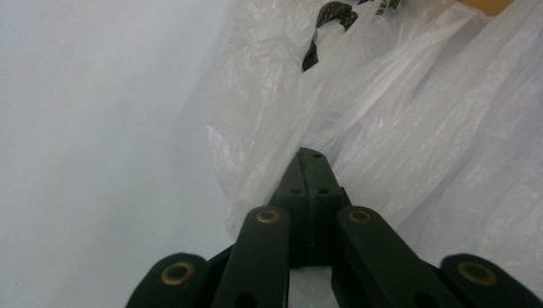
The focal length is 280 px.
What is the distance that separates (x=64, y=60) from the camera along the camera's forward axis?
0.150 m

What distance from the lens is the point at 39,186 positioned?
0.128m

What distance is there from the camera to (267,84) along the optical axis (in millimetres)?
119

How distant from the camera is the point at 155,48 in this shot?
5.80 inches

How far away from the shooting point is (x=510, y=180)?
0.091m

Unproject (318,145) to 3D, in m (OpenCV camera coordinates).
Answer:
(0.018, -0.003, 0.107)

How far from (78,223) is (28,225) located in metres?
0.024

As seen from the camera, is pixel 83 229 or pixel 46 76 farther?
pixel 46 76

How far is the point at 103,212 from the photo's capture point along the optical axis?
12.1cm

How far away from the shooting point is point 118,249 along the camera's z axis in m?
0.115

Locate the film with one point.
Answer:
(275, 128)

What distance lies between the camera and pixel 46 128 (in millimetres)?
138

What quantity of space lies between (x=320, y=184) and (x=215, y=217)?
0.172ft

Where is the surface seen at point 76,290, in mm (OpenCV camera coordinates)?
(-79, 55, 112)

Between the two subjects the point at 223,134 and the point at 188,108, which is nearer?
the point at 223,134

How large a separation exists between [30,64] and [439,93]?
20.4 cm

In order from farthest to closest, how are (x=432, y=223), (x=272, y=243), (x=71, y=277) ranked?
(x=71, y=277) > (x=432, y=223) > (x=272, y=243)

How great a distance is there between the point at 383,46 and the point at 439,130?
0.047 meters
